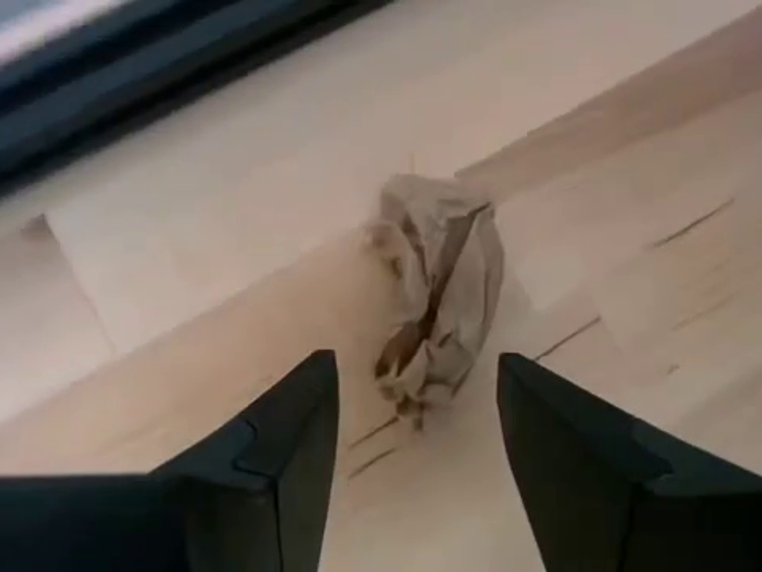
(1) fingertips to the trash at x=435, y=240 under 1 cm?
Solution: no
